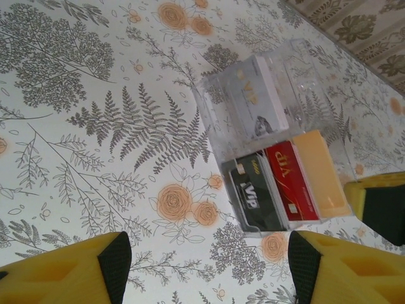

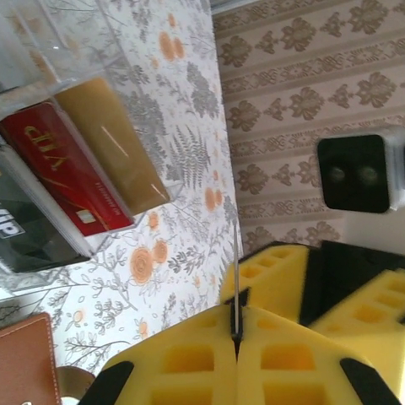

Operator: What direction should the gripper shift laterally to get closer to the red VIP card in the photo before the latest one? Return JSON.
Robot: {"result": "right"}
